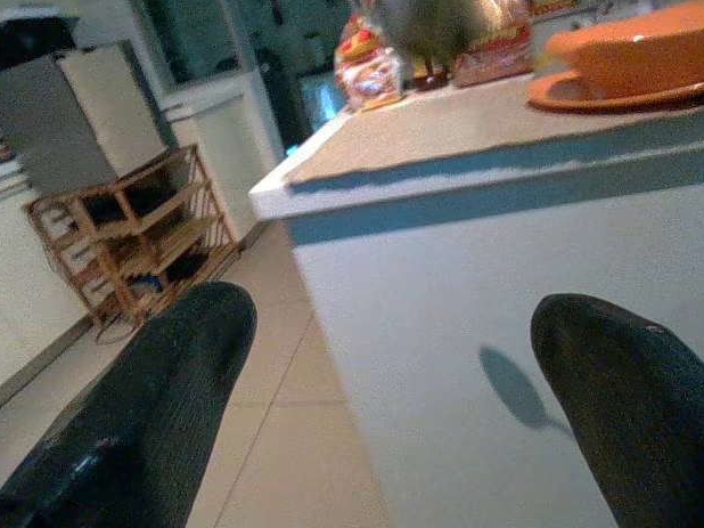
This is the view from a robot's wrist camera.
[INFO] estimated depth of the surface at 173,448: 7 cm
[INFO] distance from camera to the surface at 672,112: 35 cm
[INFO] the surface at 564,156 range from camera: 38 cm
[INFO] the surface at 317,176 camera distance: 45 cm
